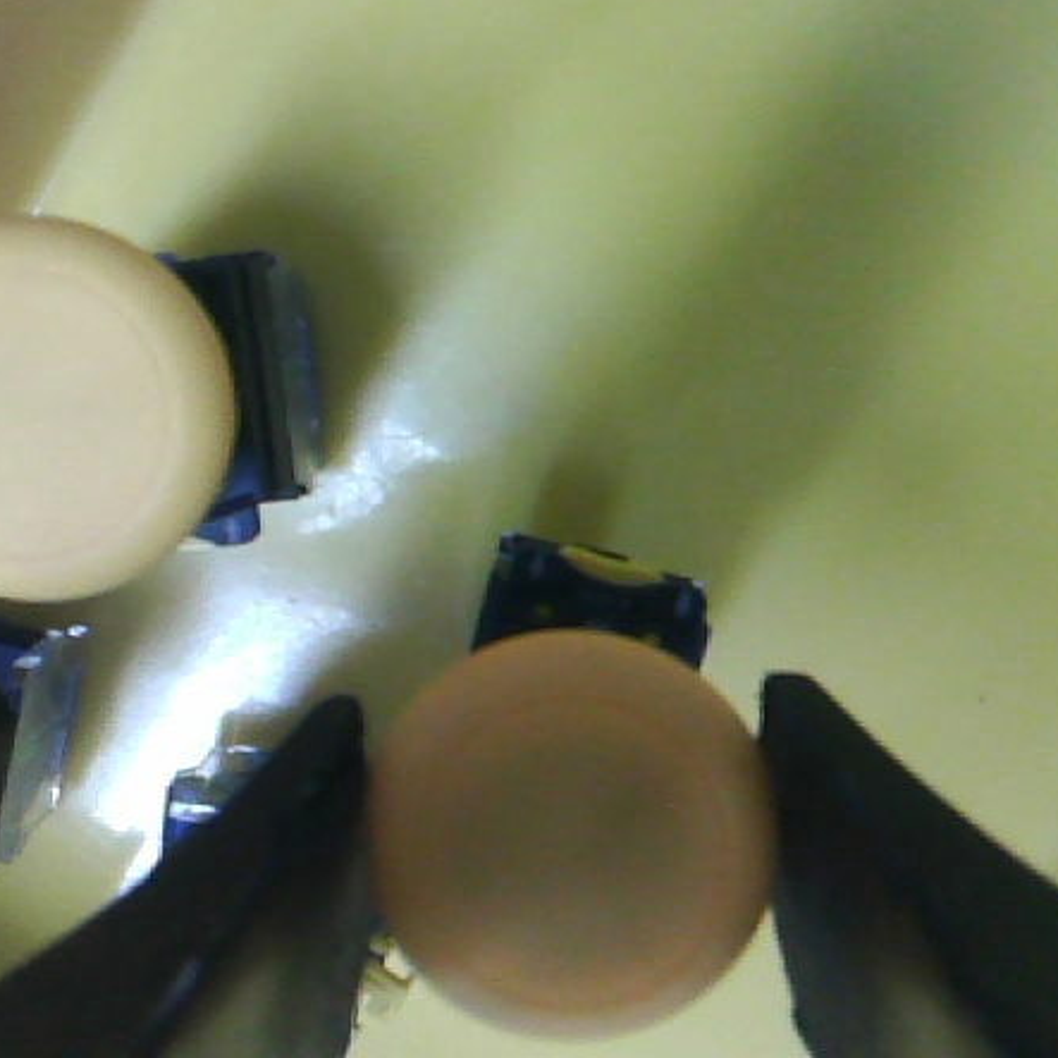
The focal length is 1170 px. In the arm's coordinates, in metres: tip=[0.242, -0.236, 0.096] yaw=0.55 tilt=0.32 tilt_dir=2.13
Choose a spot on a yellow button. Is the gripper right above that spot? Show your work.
Yellow button: pixel (37, 400)
Spot straight below the gripper: (582, 779)
Error right in the picture ≈ -0.054 m
Error up in the picture ≈ 0.039 m
Picture right, in the arm's axes = (cos(yaw), sin(yaw)) = (cos(0.55), sin(0.55)) = (0.853, 0.523)
Picture up, in the arm's axes = (-sin(yaw), cos(yaw)) = (-0.523, 0.853)
Move = error right × picture right + error up × picture up = -0.054 × (0.853, 0.523) + 0.039 × (-0.523, 0.853) = (-0.066, 0.005) m
New position = tip + move = (0.242, -0.236) + (-0.066, 0.005) = (0.176, -0.231) m
Distance to move = √((-0.066)² + 0.005²) = 0.066 m
Lined up (within 0.02 m)? 0.066 ≥ 0.02, so no
